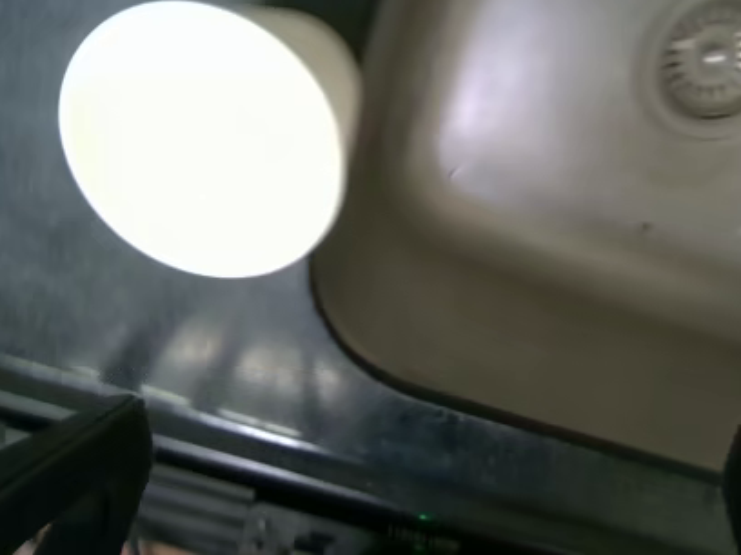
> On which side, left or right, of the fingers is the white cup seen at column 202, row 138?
Left
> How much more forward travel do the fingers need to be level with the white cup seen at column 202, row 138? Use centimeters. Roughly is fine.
Approximately 8 centimeters
